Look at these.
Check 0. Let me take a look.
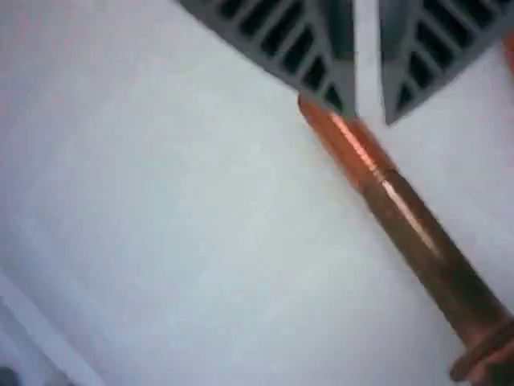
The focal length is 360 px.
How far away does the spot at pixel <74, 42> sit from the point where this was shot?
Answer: I'd estimate 152 mm.
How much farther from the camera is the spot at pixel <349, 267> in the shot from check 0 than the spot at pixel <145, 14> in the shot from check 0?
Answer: Looks like 43 mm.
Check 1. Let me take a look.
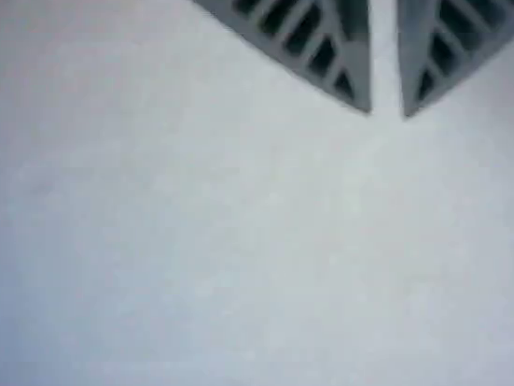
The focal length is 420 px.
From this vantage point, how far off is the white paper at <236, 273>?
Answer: Approximately 172 mm.
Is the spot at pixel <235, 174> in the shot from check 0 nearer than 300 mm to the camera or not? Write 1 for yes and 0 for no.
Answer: 1
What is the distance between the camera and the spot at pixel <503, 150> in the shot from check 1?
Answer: It's 197 mm away.
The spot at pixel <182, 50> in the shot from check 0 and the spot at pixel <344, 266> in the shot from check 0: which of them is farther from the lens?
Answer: The spot at pixel <344, 266> in the shot from check 0 is more distant.
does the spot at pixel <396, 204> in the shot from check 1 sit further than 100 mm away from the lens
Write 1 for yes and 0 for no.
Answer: 1
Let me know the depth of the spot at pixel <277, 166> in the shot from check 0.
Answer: The camera is 176 mm from the spot at pixel <277, 166> in the shot from check 0.
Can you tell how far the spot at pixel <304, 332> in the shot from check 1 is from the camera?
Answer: I'd estimate 162 mm.
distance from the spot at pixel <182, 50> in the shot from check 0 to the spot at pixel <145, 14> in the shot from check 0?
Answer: My estimate is 20 mm.
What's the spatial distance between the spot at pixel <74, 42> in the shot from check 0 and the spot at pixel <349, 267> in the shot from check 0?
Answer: I'd say 168 mm.
